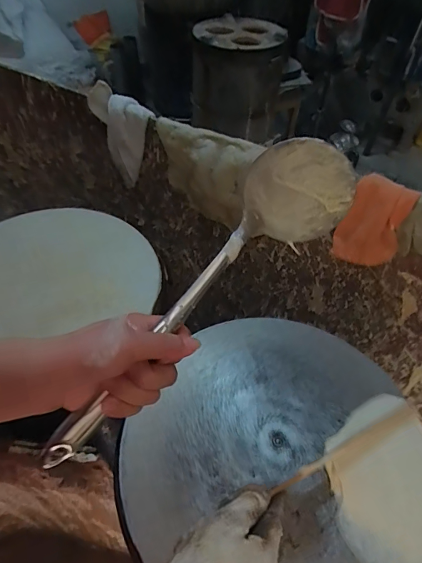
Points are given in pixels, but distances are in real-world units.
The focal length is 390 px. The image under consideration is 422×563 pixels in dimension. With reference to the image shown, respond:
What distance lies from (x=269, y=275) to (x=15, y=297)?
1.637 feet

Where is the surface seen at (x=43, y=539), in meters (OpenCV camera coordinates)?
(-0.492, 0.758, 1.146)

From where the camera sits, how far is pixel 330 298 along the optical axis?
0.802 meters

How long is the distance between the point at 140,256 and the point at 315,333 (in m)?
0.333

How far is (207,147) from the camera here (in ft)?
2.390

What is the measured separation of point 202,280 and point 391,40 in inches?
106.26

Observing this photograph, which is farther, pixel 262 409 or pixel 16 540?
pixel 16 540

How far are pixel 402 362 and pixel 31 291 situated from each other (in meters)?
0.737

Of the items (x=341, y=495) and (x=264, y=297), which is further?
(x=264, y=297)

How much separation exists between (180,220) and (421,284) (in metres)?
0.508

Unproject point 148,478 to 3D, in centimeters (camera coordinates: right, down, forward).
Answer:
(-7.4, 23.5, 46.5)

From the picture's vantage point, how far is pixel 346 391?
21.13 inches

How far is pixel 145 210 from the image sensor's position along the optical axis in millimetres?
955

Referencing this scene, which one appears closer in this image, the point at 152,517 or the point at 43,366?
the point at 43,366

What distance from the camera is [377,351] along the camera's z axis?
0.825 metres

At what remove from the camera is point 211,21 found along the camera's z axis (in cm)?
164.0

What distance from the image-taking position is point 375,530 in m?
0.432

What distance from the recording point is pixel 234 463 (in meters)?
0.472

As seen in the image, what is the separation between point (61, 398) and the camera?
286 mm

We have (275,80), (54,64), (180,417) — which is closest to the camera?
(180,417)

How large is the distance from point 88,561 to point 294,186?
1240 mm

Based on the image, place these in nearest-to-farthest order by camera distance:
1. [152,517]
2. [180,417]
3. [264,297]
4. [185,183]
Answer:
[152,517] → [180,417] → [185,183] → [264,297]

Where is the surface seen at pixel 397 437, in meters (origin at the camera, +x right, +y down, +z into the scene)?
(0.230, 0.193, 0.482)
